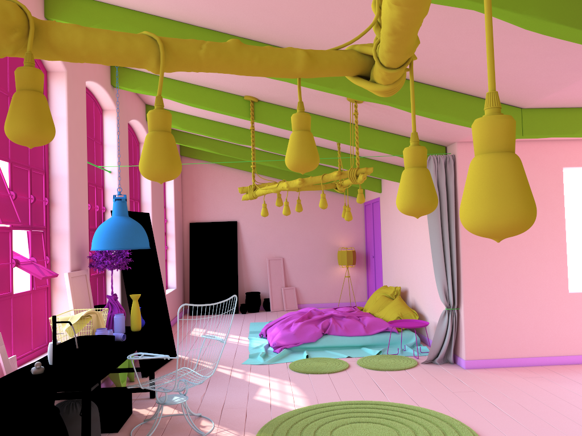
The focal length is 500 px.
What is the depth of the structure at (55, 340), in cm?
393.5
